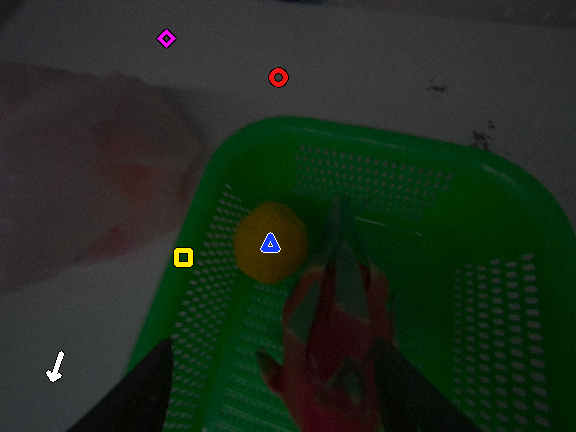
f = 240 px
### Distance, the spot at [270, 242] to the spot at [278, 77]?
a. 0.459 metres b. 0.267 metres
b.

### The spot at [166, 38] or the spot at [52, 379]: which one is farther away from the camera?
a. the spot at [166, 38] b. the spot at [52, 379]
a.

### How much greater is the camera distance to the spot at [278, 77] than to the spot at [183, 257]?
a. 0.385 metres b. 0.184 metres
b.

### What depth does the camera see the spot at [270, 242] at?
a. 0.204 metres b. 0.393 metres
a.

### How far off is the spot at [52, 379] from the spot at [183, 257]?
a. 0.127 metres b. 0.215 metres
b.

